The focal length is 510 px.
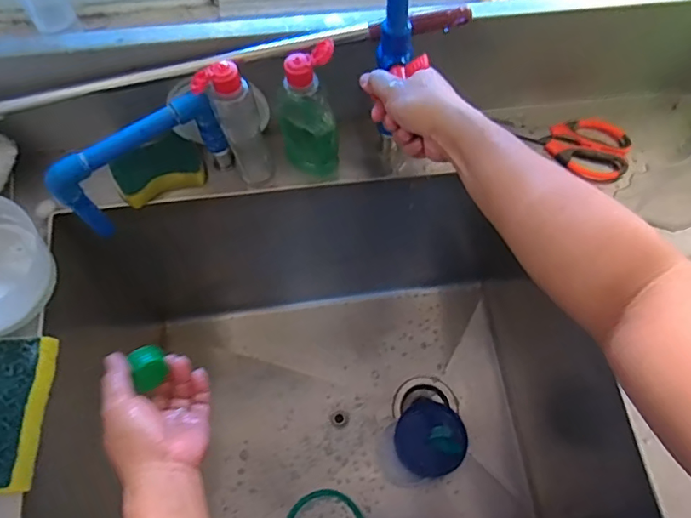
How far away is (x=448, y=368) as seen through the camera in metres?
0.928

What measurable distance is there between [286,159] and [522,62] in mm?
331

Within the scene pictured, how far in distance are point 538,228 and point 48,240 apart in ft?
1.747

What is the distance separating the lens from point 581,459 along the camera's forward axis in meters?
0.667

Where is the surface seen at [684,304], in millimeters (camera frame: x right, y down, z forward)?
(201, 27, 291)

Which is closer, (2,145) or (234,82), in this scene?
(234,82)

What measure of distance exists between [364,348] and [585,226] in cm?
63.0

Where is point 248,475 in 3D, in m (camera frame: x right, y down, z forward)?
(-0.160, 0.363, 0.848)

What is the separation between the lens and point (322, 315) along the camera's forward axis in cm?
96.2

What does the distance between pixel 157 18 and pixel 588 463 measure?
75.6 centimetres

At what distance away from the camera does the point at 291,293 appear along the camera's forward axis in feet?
5.071

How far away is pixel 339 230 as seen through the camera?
1.452 m

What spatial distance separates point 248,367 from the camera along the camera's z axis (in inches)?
36.74

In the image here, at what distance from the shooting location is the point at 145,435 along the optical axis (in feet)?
1.375

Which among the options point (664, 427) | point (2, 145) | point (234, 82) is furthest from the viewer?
point (2, 145)

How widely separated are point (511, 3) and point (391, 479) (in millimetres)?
713

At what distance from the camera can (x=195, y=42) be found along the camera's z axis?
1.770ft

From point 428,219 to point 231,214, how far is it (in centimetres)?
56.1

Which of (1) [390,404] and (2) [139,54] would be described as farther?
(1) [390,404]

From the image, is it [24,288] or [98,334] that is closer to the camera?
[24,288]

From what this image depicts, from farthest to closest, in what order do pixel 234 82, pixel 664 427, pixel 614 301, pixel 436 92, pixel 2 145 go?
pixel 2 145 → pixel 234 82 → pixel 436 92 → pixel 614 301 → pixel 664 427

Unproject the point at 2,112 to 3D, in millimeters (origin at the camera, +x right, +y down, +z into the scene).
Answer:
(-358, -151, 570)

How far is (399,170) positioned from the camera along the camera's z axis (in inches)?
25.26
